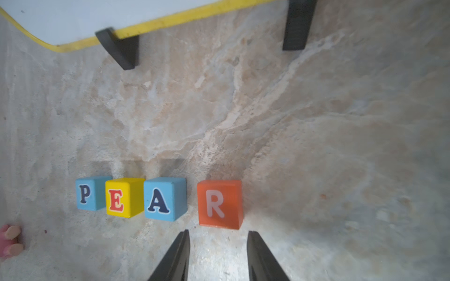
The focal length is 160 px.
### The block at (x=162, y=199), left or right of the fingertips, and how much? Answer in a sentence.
For the fingers to line up with the block at (x=162, y=199), the hand should shift 1.8 inches to the left.

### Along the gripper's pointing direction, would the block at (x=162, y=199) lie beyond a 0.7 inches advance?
yes

